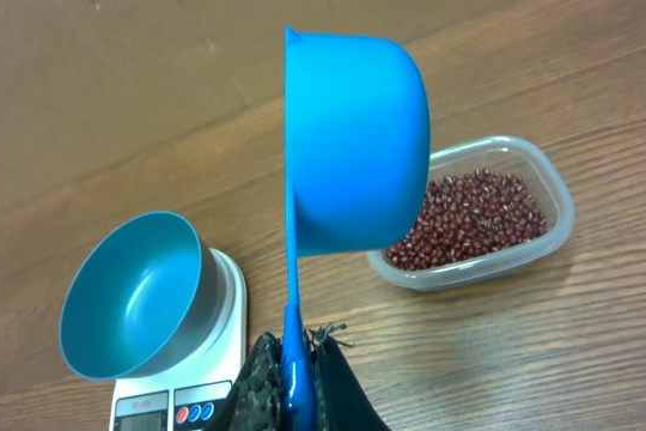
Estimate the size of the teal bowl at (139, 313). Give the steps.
Physical size ≈ 16.7 cm
Edges: (63, 354), (210, 251)
Apparent size = √((210 − 63)² + (354 − 251)²) = 179 px
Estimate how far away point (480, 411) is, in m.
0.298
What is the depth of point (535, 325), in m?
0.315
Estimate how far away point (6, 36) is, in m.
0.510
